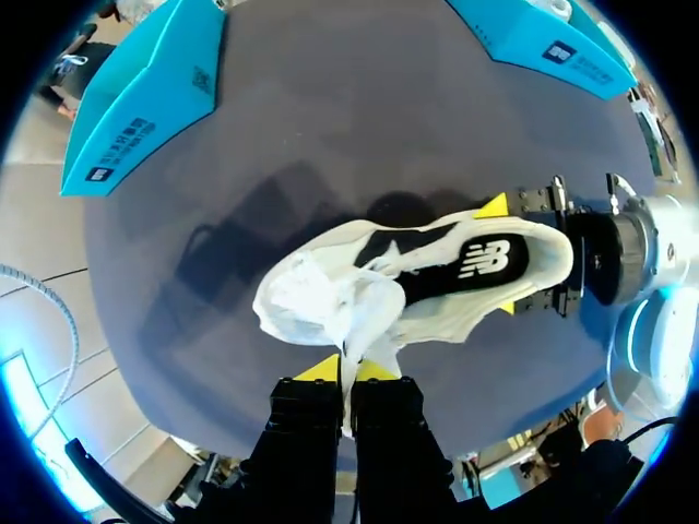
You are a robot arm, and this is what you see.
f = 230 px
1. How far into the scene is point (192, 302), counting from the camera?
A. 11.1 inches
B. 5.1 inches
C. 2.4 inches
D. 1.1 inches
A
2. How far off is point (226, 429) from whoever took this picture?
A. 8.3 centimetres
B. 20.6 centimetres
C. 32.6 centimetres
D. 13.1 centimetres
C
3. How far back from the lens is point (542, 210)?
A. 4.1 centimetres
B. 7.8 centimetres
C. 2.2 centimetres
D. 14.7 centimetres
D
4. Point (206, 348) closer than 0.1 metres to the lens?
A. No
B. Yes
A
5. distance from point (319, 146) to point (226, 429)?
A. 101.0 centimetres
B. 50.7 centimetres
B
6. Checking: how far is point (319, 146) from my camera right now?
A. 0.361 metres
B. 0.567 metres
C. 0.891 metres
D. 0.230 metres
D
